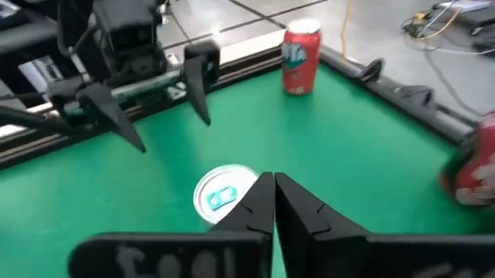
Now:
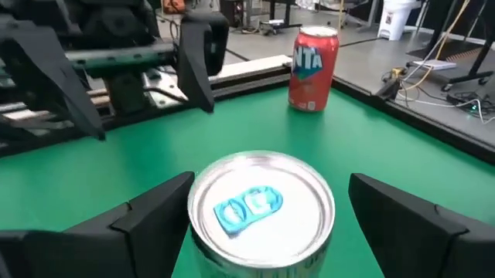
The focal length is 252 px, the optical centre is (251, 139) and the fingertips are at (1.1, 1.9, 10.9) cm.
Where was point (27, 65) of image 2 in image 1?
[95, 108]
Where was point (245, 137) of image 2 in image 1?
[245, 123]
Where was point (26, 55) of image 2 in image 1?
[94, 103]
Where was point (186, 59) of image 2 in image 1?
[189, 86]
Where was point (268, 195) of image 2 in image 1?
[231, 191]
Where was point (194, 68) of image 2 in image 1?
[195, 91]
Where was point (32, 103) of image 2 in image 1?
[97, 126]
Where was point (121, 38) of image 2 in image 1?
[144, 75]
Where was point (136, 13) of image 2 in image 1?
[154, 56]
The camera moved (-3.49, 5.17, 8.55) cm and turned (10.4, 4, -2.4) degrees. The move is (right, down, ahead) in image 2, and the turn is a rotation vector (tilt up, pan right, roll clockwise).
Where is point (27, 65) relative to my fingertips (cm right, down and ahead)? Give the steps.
In image 1: (95, 108)
Lens distortion: small
With the camera's turn undone = (95, 108) rotated by (-10.4, -4, 2.4) degrees = (72, 146)
Parallax in y = 146 − 65 = 81 px
Pixels from centre = 146 − 139 = 7 px
Depth = (focal length × move down − pixels from centre × move ahead) / parallax = (252 × 5.17 − 7 × 8.55) / 81 = (1302.84 − 59.85) / 81 = 1242.99 / 81 = 15.3 cm
Right of the camera ≈ -13.8 cm
Down from the camera ≈ -4.6 cm
From the fingertips = (right, down, depth) − fingertips = (-13.8, -4.6, 15.3) − (1.1, 1.9, 10.9) = (-14.9, -6.5, 4.4) cm
Between the fingers? no
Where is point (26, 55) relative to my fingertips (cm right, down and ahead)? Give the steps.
In image 1: (94, 103)
Lens distortion: small
With the camera's turn undone = (94, 103) rotated by (-10.4, -4, 2.4) degrees = (71, 141)
Parallax in y = 141 − 55 = 86 px
Pixels from centre = 141 − 139 = 2 px
Depth = (focal length × move down − pixels from centre × move ahead) / parallax = (252 × 5.17 − 2 × 8.55) / 86 = (1302.84 − 17.1) / 86 = 1285.74 / 86 = 15.0 cm
Right of the camera ≈ -13.6 cm
Down from the camera ≈ -5.1 cm
From the fingertips = (right, down, depth) − fingertips = (-13.6, -5.1, 15.0) − (1.1, 1.9, 10.9) = (-14.7, -7.0, 4.1) cm
Between the fingers? no
